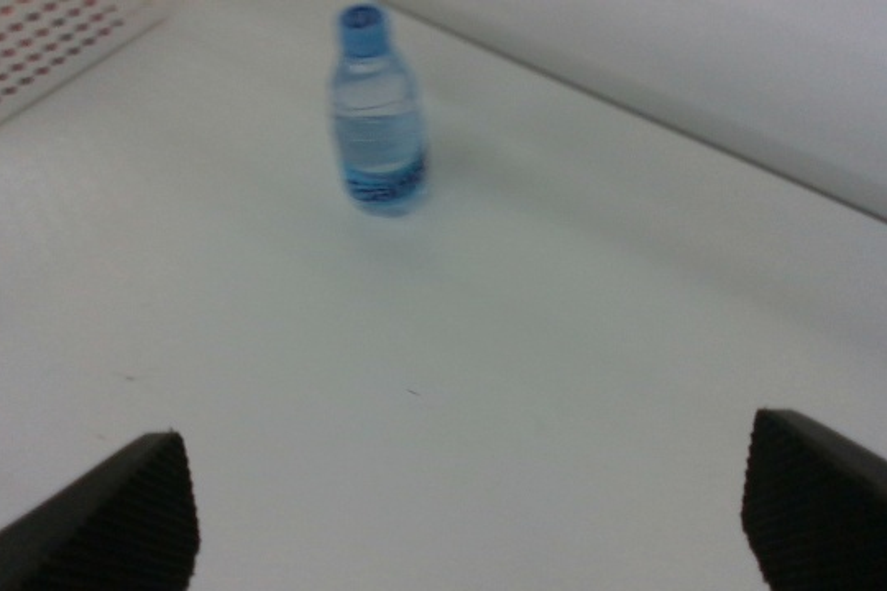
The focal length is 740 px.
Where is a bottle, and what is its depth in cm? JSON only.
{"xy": [378, 122], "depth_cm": 49.5}
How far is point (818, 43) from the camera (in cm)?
54.5
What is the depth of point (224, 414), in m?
0.49
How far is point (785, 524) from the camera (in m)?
0.10
